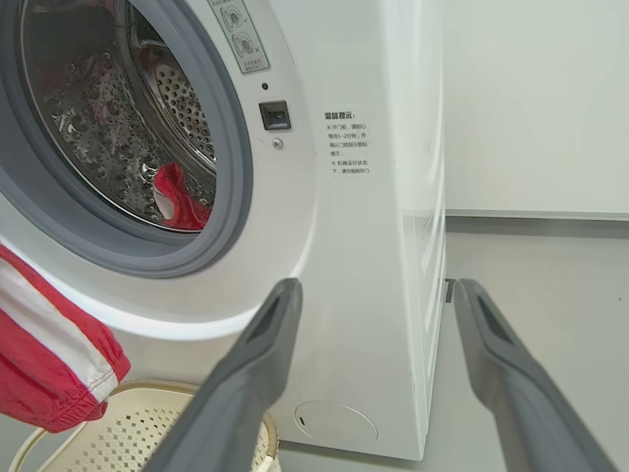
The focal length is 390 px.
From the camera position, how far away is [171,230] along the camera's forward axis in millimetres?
487

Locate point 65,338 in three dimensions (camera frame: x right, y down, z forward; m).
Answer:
(-0.171, 0.071, 0.279)

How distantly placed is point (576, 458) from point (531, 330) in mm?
673

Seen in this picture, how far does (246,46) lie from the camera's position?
28.4 centimetres

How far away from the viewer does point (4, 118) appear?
0.45 meters

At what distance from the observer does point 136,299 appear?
457 mm

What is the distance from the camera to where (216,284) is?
1.342 feet

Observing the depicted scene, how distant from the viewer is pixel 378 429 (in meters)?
0.43

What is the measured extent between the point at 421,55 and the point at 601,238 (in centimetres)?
73.8

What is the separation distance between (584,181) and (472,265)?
0.28 metres

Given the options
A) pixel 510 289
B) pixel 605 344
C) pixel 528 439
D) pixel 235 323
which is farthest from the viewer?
pixel 510 289

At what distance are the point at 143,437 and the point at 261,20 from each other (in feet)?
1.70

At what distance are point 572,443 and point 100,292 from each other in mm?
511

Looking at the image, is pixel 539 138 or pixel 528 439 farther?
pixel 539 138

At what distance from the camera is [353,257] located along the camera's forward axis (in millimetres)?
320

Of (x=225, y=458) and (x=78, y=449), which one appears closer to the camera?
(x=225, y=458)

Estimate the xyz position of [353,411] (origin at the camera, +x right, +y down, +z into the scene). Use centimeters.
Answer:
(4.3, 20.0, 42.4)

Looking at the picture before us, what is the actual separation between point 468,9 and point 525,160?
30.3 cm

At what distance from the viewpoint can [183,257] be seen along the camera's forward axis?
39.8 cm

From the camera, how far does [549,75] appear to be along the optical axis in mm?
713

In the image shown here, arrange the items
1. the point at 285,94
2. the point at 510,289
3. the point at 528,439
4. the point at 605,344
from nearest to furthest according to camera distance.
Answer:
the point at 528,439 < the point at 285,94 < the point at 605,344 < the point at 510,289

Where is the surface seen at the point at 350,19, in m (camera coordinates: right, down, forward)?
(0.021, -0.126, 0.242)

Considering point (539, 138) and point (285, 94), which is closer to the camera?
point (285, 94)
